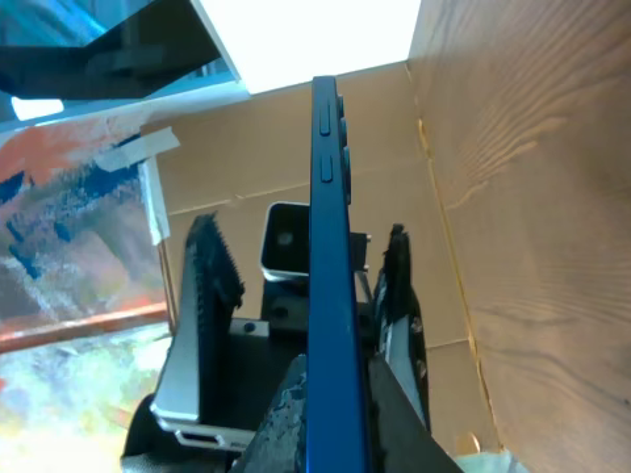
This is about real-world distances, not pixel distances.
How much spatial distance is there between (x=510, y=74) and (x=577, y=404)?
0.370 meters

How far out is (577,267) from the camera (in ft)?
1.319

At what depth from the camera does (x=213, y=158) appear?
907mm

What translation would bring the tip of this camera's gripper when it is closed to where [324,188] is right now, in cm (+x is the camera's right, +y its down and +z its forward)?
(0.0, -4.6, 1.1)

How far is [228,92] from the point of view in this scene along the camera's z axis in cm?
91.5

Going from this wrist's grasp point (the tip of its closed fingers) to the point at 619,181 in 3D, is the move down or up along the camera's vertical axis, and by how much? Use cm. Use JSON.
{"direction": "up", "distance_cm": 7.6}

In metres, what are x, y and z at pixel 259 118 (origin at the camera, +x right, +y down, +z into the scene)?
(-0.117, -0.249, 0.905)

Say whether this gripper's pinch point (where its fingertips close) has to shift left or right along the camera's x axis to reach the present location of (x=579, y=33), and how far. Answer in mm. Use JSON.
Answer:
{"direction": "right", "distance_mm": 208}

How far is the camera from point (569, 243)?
1.338ft

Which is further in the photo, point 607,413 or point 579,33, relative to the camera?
point 607,413

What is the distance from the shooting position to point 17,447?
2.936ft

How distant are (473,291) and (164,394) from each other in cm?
72.8

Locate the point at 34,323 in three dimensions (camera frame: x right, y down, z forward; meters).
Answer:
(-0.591, 0.184, 0.909)

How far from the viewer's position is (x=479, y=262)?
2.347 ft

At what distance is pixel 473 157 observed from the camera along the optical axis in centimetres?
63.7

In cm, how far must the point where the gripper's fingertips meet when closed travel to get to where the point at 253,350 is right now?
10.7

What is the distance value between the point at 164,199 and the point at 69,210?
212mm

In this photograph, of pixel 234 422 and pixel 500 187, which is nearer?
pixel 234 422

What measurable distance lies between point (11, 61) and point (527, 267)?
2.931 ft

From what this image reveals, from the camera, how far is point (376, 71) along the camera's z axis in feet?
2.945

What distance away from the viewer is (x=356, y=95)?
35.30 inches

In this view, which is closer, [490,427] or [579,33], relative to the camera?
[579,33]

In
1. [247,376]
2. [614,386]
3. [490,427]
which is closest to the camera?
[247,376]

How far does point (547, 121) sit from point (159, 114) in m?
0.779

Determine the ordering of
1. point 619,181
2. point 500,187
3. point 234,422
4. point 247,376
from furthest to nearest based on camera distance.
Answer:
point 500,187, point 619,181, point 247,376, point 234,422

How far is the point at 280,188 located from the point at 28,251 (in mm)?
559

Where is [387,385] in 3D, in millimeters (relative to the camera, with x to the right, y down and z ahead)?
(13, 27, 76)
